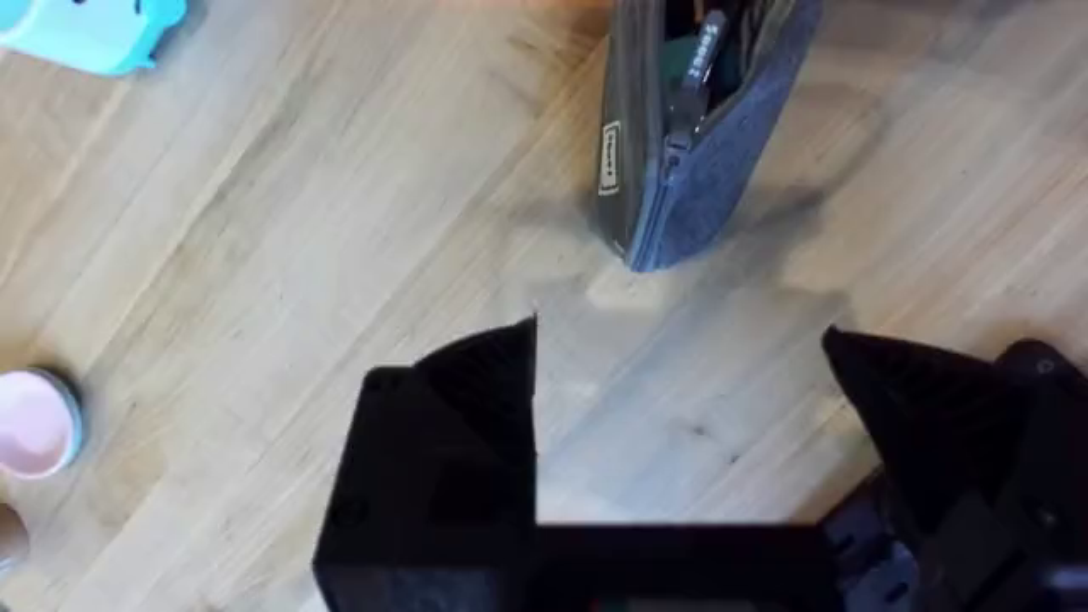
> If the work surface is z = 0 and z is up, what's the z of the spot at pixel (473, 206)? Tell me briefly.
Measured up from the work surface, the spot at pixel (473, 206) is at 0 centimeters.
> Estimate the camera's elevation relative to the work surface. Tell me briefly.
The camera is 38 centimeters above the work surface.
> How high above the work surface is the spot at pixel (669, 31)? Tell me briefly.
Measured up from the work surface, the spot at pixel (669, 31) is at 8 centimeters.
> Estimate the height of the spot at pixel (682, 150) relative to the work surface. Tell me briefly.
Relative to the work surface, the height of the spot at pixel (682, 150) is 10 centimeters.
